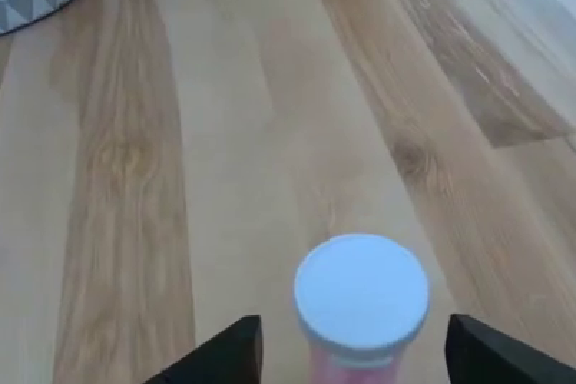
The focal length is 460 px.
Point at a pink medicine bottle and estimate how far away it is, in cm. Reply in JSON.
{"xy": [361, 280], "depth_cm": 9.3}
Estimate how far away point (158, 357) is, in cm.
14.9
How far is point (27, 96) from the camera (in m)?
0.232
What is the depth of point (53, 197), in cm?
19.1
